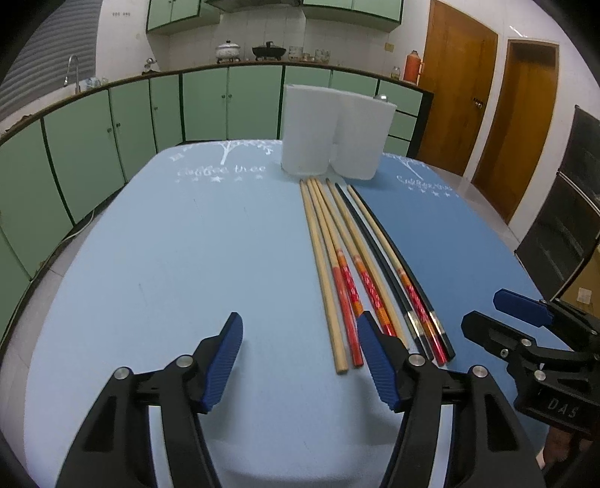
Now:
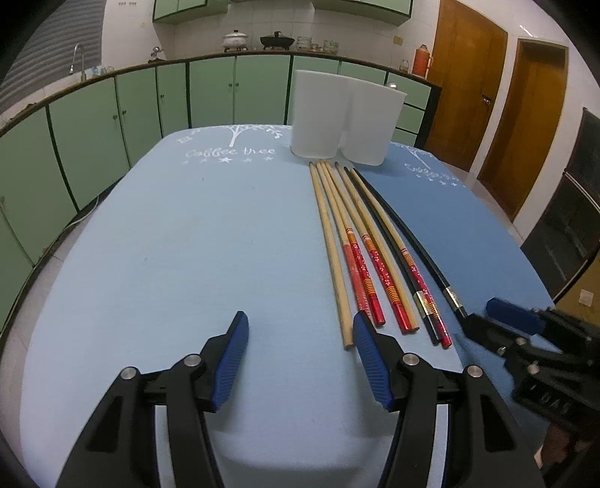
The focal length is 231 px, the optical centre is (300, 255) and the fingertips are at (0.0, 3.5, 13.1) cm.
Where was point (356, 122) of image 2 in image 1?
[347, 136]
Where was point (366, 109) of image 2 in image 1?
[356, 124]
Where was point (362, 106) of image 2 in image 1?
[351, 120]
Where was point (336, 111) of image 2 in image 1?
[325, 126]
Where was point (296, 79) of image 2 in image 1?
[286, 95]
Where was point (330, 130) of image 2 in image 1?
[321, 146]
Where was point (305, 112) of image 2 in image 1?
[295, 129]
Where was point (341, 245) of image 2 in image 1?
[331, 268]
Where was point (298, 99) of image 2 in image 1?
[288, 116]
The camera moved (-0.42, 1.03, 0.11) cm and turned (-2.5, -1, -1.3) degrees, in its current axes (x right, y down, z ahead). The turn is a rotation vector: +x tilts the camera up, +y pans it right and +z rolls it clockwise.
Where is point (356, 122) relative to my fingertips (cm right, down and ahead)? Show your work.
Match in image 1: (347, 136)
Lens distortion: too large to triangulate
Depth by eye ≈ 26.6 cm
Right of the camera ≈ 7.6 cm
Down from the camera ≈ -17.9 cm
Offset = (right, down, depth) - fingertips = (7.6, -17.9, 26.6) - (0.0, 3.5, 13.1) = (7.6, -21.4, 13.5) cm
Between the fingers? no
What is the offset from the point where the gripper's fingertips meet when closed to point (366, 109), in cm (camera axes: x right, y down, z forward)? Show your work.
Match in image 1: (356, 124)
Lens distortion: too large to triangulate
Depth by eye ≈ 24.9 cm
Right of the camera ≈ 8.7 cm
Down from the camera ≈ -19.1 cm
Offset = (right, down, depth) - fingertips = (8.7, -19.1, 24.9) - (0.0, 3.5, 13.1) = (8.7, -22.6, 11.8) cm
Between the fingers? no
